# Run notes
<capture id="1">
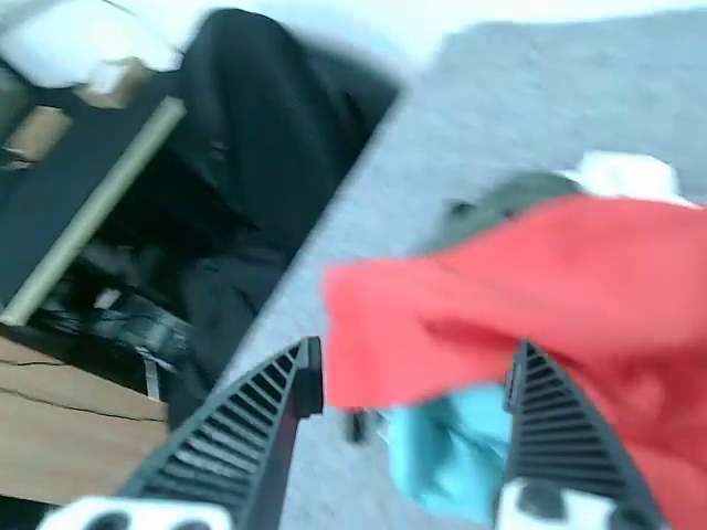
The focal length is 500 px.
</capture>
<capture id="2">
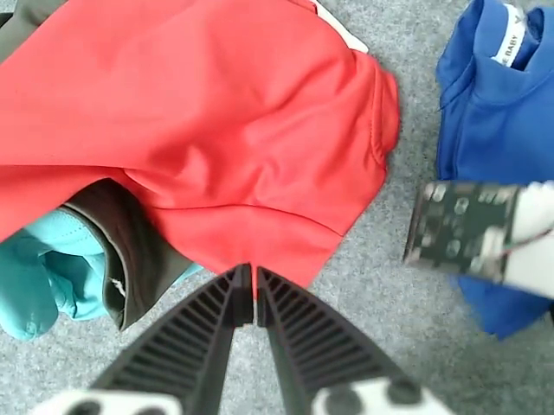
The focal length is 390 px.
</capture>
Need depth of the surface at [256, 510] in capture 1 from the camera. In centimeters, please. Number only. 8.2
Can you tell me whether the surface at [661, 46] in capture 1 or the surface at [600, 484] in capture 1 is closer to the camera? surface at [600, 484] in capture 1
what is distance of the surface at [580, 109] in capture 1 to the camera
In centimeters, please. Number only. 39.5
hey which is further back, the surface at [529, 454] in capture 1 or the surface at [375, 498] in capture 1 surface at [375, 498] in capture 1
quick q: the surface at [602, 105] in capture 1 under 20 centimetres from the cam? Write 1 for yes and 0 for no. 0
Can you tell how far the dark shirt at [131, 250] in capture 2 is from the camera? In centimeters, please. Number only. 18.6
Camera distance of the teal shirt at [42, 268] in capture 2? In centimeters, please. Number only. 19.4
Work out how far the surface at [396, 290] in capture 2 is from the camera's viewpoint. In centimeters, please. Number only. 23.8
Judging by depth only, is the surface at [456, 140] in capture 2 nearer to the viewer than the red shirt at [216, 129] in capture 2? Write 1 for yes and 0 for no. 0
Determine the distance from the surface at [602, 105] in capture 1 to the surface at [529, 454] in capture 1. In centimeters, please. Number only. 37.6
